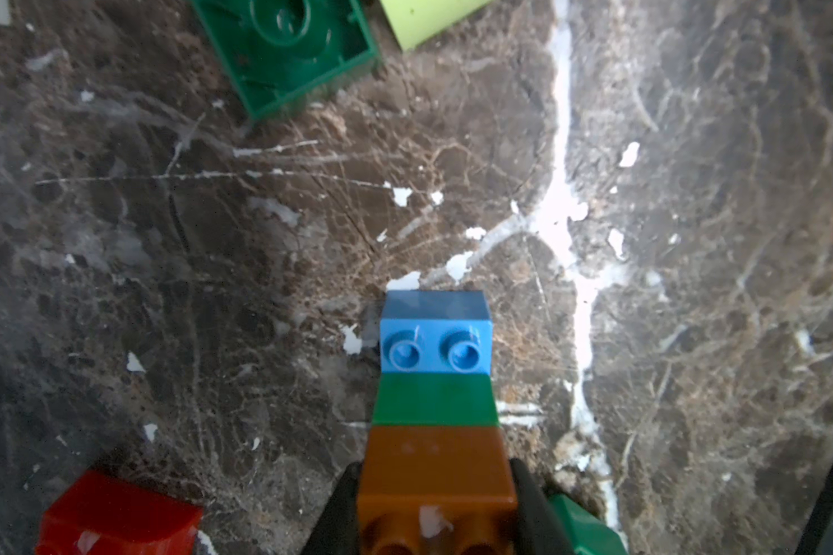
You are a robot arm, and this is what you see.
(1) If a grasp were aimed at the exact centre of this view, on which side of the small red four-stud plastic brick at column 116, row 533 would the gripper close, left or right?
Options: left | right
Solution: right
(2) If this photo were flipped horizontally, which side would the small red four-stud plastic brick at column 116, row 533 be on, right or left?
Options: right | left
Solution: right
